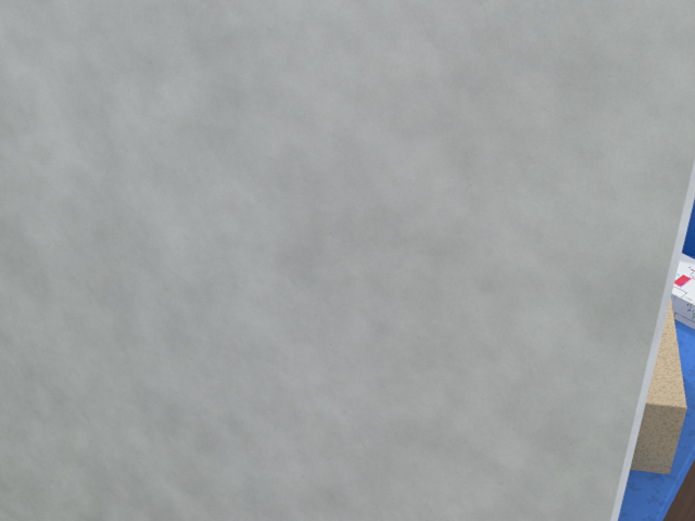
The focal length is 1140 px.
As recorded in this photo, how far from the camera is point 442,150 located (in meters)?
0.593

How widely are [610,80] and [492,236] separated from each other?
115 mm

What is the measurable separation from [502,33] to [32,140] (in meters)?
0.369

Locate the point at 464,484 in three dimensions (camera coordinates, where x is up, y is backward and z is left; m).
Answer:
(-0.139, -0.709, -0.072)

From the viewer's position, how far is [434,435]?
702 mm

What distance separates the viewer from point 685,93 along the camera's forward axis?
1.662ft

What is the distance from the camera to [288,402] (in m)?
0.762

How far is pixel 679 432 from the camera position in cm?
96.7

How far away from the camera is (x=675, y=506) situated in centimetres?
198.7

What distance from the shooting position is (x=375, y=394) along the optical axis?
0.713 m

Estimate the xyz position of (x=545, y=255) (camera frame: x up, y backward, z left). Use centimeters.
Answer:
(0.3, -59.1, -10.2)

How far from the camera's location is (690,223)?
125.2 cm

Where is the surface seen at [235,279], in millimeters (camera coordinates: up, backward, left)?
(-12, -730, 72)

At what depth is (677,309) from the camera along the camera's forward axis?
117.0 centimetres
